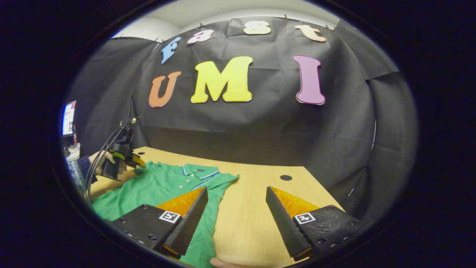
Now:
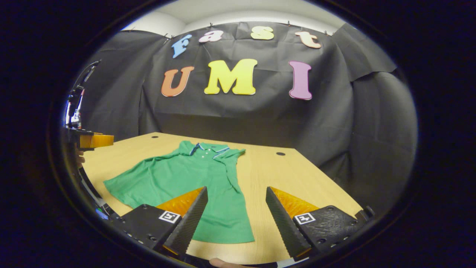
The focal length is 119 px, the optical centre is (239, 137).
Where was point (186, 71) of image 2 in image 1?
[172, 77]
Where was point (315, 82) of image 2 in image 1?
[327, 82]
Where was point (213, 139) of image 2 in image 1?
[204, 157]
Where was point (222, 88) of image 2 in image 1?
[211, 95]
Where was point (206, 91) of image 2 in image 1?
[193, 99]
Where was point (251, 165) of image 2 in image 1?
[241, 203]
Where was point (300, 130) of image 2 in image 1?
[311, 145]
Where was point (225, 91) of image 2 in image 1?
[214, 98]
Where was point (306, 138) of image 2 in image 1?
[318, 154]
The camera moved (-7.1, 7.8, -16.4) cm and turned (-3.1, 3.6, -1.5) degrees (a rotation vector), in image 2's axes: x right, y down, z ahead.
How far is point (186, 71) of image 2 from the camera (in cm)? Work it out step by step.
In image 1: (172, 77)
Lens distortion: too large to triangulate
Depth ≈ 76.9 cm
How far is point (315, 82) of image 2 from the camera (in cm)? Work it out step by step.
In image 1: (327, 82)
Lens distortion: too large to triangulate
Depth ≈ 60.5 cm
